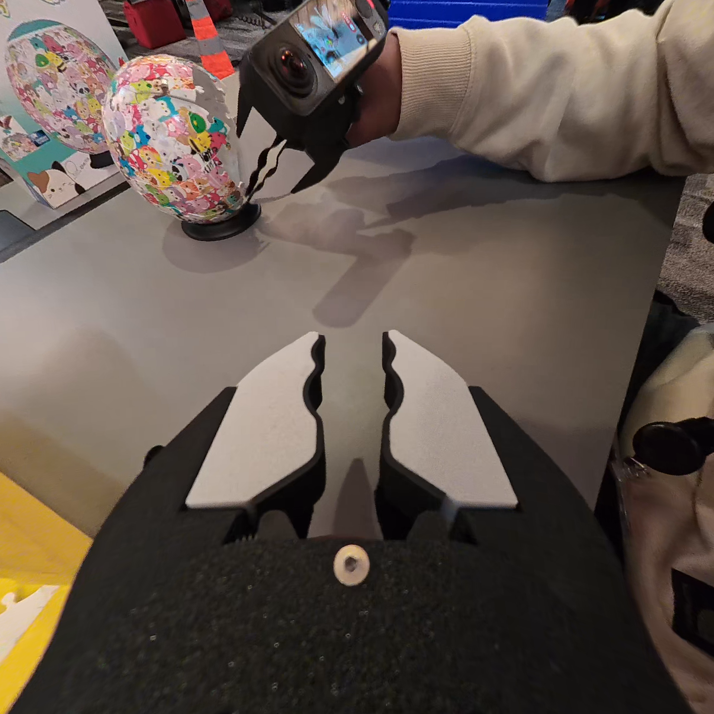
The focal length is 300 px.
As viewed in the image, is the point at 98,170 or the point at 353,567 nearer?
the point at 353,567

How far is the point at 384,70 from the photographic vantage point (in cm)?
24.5

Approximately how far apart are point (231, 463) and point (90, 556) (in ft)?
0.088

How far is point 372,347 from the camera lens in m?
0.240

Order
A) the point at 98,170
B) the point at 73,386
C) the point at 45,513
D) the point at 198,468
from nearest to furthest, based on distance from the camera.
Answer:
the point at 198,468 → the point at 45,513 → the point at 73,386 → the point at 98,170

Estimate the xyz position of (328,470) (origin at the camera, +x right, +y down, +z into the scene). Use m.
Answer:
(-0.019, 0.073, 0.194)

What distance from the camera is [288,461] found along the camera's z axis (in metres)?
0.070

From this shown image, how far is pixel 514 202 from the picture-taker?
322 millimetres

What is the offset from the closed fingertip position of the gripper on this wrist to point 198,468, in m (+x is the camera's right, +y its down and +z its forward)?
(-0.035, 0.035, -0.075)

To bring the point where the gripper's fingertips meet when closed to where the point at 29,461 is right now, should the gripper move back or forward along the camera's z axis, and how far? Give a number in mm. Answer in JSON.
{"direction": "forward", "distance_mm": 67}

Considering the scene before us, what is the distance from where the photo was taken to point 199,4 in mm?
1347

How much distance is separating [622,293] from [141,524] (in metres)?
0.336

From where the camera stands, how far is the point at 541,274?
26.7 centimetres

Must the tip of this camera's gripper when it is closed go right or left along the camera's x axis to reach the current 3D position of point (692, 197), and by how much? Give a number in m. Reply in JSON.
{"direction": "right", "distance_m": 1.469}

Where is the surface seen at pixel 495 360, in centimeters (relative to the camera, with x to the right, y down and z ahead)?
(10.5, 0.2, 22.7)

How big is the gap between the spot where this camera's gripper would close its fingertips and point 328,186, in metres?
0.300

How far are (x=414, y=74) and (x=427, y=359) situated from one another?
0.276 metres

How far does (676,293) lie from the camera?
104.8cm

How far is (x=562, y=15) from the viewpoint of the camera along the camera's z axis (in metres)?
1.730

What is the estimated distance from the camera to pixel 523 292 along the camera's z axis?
0.846ft

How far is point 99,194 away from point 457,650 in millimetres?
558

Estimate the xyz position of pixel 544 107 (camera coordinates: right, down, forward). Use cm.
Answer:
(16.4, -21.8, 26.2)

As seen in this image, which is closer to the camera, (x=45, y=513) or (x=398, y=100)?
(x=45, y=513)

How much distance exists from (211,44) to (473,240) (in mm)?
1976

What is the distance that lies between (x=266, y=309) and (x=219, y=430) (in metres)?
0.205

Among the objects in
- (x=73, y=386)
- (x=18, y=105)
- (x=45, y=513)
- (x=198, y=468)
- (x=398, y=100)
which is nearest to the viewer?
(x=198, y=468)

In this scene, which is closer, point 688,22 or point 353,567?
point 353,567
